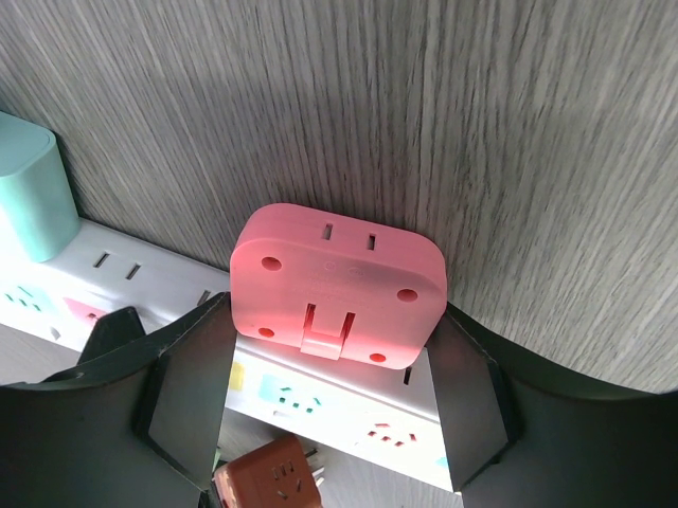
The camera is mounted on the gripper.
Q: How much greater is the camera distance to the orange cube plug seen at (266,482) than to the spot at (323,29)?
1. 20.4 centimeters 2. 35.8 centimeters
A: 1
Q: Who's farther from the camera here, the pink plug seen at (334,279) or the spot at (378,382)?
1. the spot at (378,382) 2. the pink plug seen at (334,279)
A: 1
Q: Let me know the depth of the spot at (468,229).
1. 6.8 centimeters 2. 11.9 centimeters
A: 2
